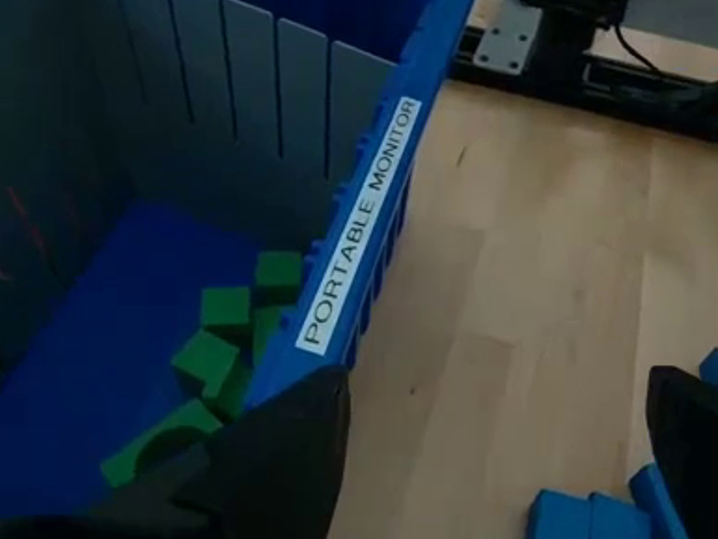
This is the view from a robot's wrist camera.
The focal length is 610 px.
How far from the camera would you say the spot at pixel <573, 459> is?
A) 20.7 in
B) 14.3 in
B)
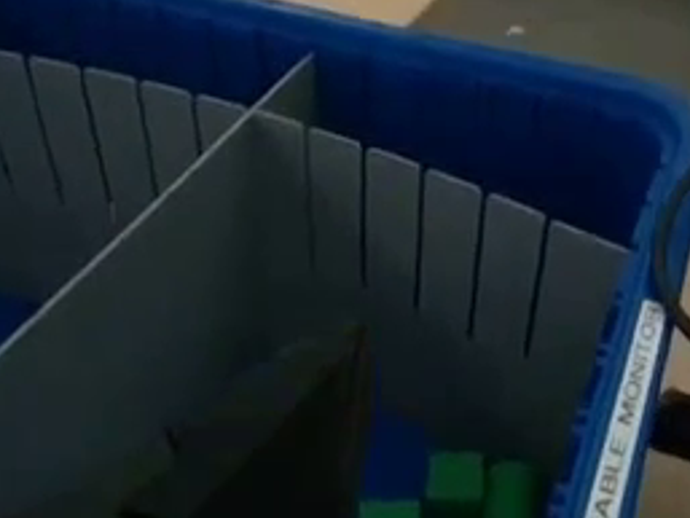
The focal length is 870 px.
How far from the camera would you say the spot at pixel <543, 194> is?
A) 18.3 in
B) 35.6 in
A)
